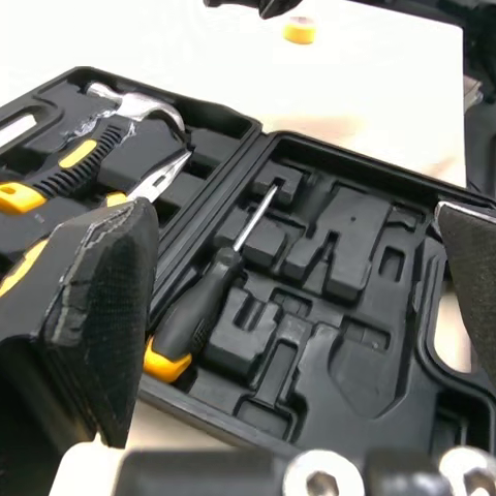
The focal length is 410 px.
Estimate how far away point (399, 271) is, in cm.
26.8
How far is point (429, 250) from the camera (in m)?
0.27
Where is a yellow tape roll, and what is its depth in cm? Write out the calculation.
Position in the image: (298, 29)
Edges: (283, 30), (316, 30)
Size in pixels = 316 − 283 = 33 px
Actual size ≈ 4.6 cm
Distance from the camera = focal length × actual size / size in pixels = 410 × 4.6 / 33 = 57.2 cm
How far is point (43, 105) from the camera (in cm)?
32.4
